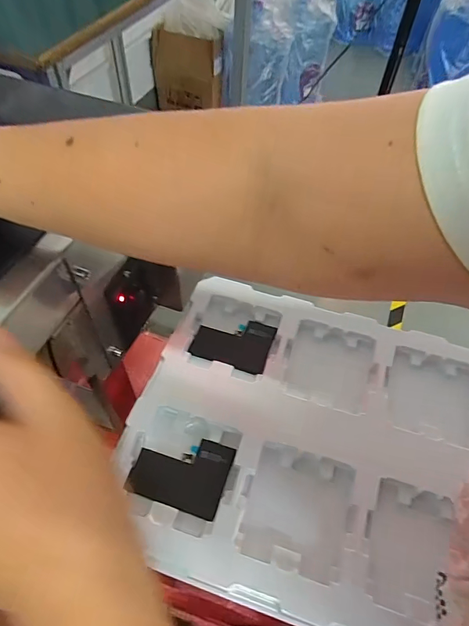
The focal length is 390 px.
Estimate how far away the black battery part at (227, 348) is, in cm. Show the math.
Edge pixels: (197, 330), (269, 353)
True size ≈ 7.8 cm
Size in the image = √((269 - 197)² + (353 - 330)²) = 76 px
Depth = focal length · true size / size in the image = 390 · 7.8 / 76 = 40.0 cm
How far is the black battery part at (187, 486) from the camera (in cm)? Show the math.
Edge pixels: (133, 462), (223, 494)
True size ≈ 8.0 cm
Size in the image = √((223 - 133)² + (494 - 462)²) = 96 px
Depth = focal length · true size / size in the image = 390 · 8.0 / 96 = 32.5 cm
